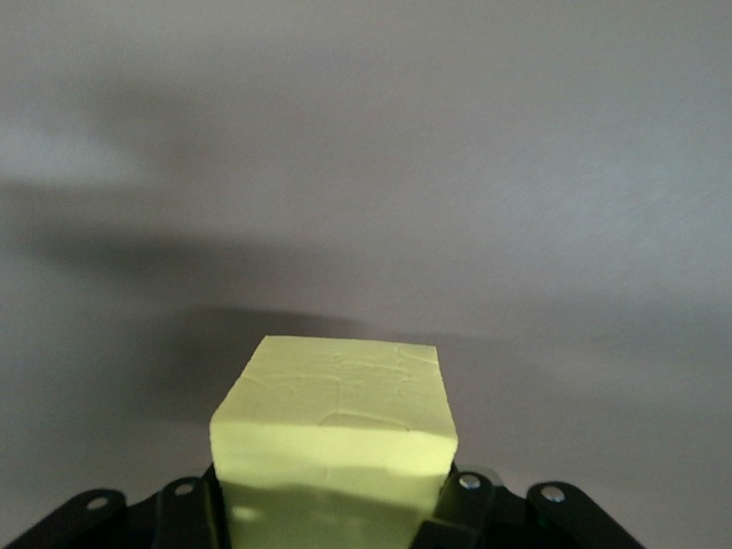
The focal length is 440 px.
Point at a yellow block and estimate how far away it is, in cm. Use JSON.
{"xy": [334, 437], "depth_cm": 11.1}
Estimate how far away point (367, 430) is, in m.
0.110
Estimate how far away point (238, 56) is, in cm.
24.7
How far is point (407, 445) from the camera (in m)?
0.111
